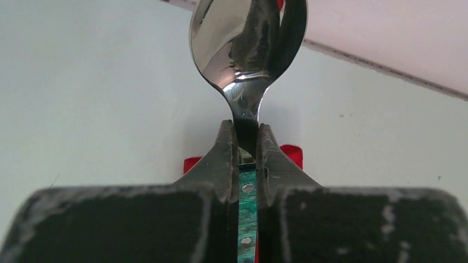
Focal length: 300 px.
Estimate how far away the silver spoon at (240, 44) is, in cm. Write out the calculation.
Actual size: about 4.4 cm
Opposite edges: (191, 24), (289, 64)
Size in the image = sqrt((289 - 191)^2 + (64 - 24)^2) = 106 px
Distance from the camera = focal length * actual size / size in the image = 300 * 4.4 / 106 = 12.5 cm
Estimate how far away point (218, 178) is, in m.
0.08
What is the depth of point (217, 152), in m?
0.10
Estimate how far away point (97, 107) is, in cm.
24.8
